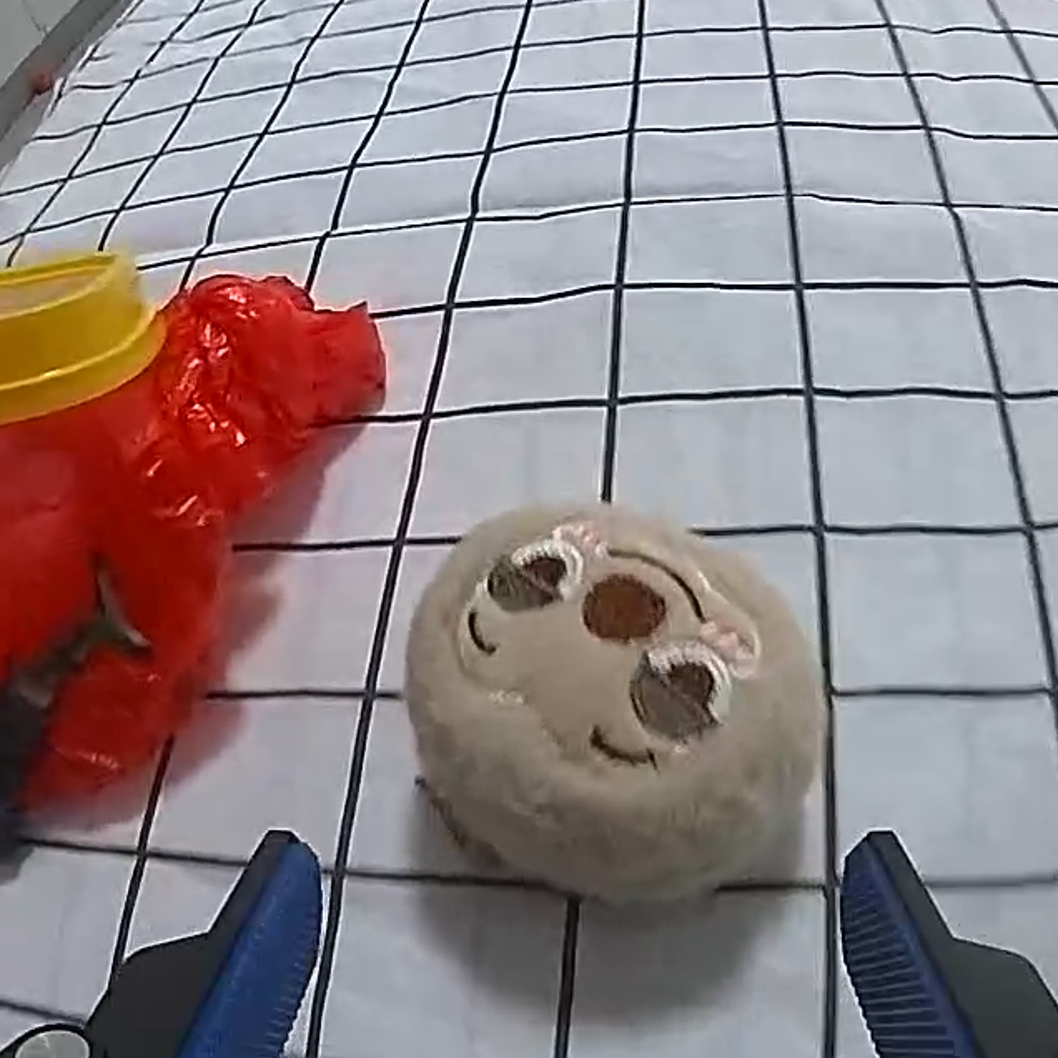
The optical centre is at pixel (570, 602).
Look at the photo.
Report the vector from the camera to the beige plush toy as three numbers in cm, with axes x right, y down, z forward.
(0.6, 1.3, 15.8)
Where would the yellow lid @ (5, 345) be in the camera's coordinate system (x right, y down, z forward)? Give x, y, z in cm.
(-10.7, -5.2, 16.5)
